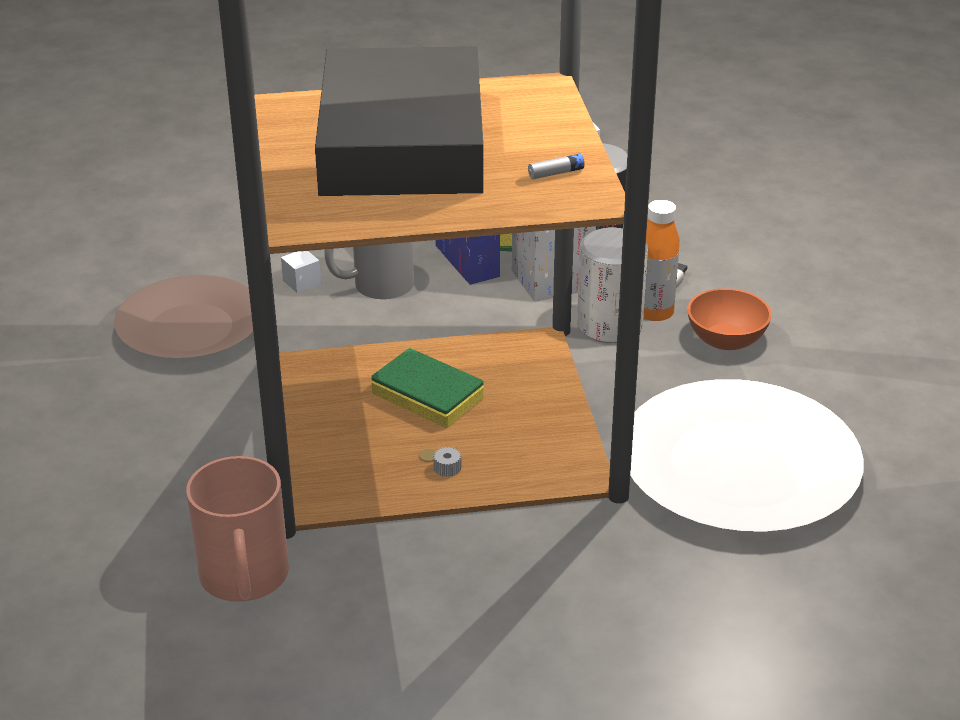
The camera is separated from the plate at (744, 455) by 1.61 m.
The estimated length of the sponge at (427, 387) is 0.10 m.
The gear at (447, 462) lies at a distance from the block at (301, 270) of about 0.39 m.
